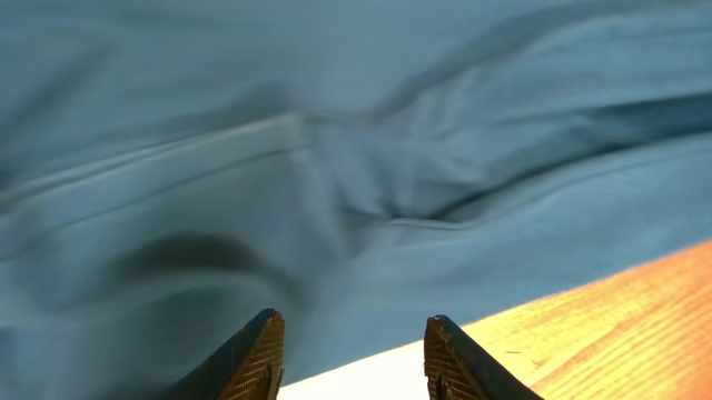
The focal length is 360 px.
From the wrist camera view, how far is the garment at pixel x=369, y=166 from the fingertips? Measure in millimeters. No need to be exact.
168 millimetres
